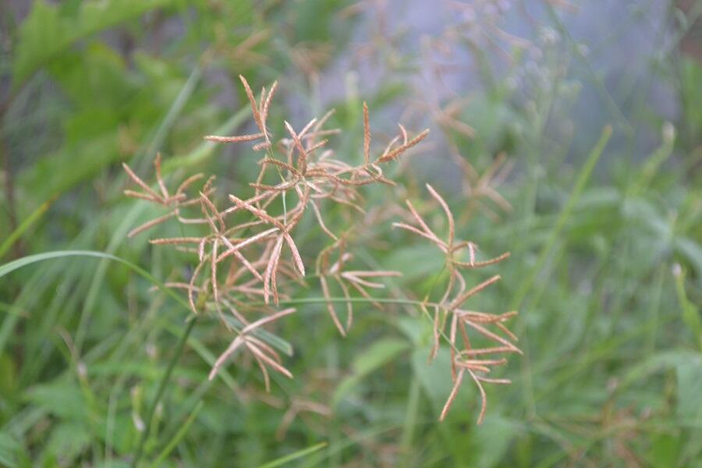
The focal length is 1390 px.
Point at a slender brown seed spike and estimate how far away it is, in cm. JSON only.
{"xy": [446, 212], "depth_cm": 37.3}
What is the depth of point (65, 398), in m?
0.48
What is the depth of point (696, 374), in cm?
48.8
